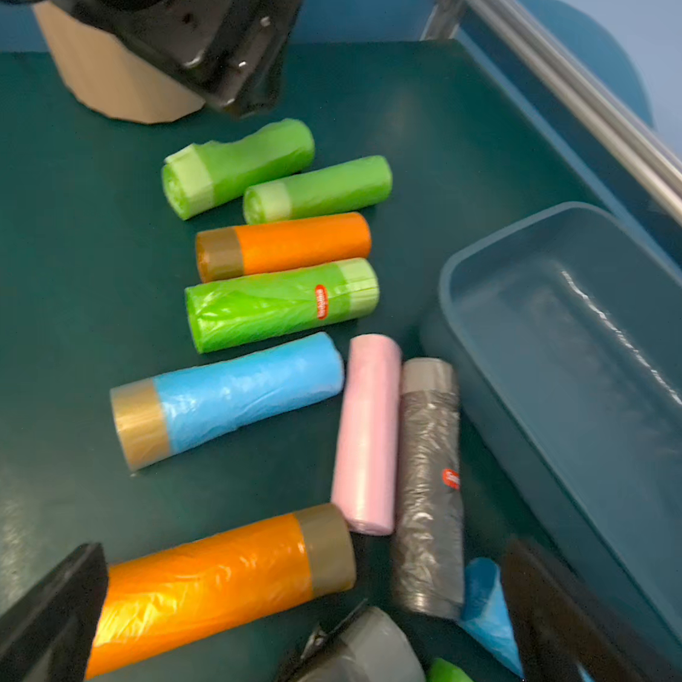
Is the tool tip closer to the bright green roll at (257, 307) or the orange roll at (309, 242)? The bright green roll.
Tell me the horizontal and vertical moves to align the end effector with the blue roll at (487, 624). 0.113 m to the right / 0.156 m down.
Please report the left/right offset of the grey roll at (430, 511) from the gripper. 0.086 m to the right.
The grey roll at (430, 511) is how far from the camera? ~0.258 m.
